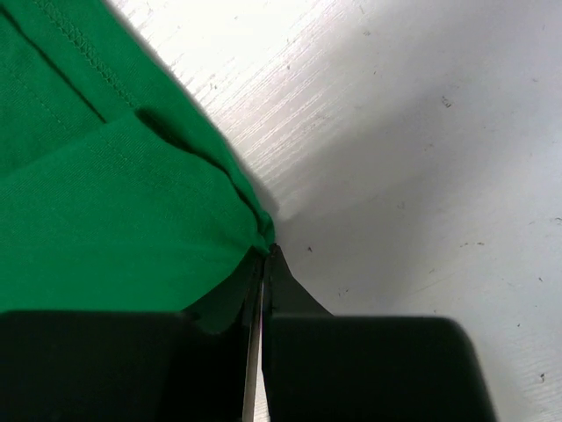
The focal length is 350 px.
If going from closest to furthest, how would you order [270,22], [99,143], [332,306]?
[270,22], [99,143], [332,306]

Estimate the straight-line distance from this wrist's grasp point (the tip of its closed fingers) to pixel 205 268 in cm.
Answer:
2.8

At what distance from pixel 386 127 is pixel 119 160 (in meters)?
0.100

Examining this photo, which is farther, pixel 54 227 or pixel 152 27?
pixel 54 227

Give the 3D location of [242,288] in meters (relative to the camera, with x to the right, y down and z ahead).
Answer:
(-0.011, 0.020, 0.095)

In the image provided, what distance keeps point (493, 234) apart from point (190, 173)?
0.120m

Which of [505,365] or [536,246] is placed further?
[505,365]

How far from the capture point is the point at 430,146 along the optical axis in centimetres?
12.1

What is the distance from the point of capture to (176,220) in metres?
0.140

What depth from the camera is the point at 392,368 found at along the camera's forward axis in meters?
0.031

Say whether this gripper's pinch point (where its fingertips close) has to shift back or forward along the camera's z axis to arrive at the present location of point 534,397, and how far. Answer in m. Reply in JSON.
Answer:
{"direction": "forward", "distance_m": 0.023}

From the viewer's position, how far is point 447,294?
14.9 centimetres

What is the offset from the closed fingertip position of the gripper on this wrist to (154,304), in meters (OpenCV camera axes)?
(-0.054, 0.025, 0.013)

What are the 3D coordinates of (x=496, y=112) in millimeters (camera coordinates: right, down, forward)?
(72, -35, 114)

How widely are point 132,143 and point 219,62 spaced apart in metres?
0.044

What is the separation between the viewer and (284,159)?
0.423ft

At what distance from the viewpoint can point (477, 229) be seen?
134 mm

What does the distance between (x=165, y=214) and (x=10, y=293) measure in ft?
0.323

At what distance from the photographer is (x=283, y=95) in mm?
118

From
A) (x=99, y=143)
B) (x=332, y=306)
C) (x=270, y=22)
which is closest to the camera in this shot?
(x=270, y=22)

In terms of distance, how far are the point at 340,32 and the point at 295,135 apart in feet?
0.118

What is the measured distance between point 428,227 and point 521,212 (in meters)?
0.034

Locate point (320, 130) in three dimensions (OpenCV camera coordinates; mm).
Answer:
(14, -31, 123)

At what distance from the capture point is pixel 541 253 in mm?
136

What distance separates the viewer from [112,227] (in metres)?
0.143

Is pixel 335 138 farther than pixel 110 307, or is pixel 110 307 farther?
pixel 110 307

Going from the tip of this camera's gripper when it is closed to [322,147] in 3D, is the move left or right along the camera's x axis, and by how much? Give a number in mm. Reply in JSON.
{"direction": "right", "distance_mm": 21}
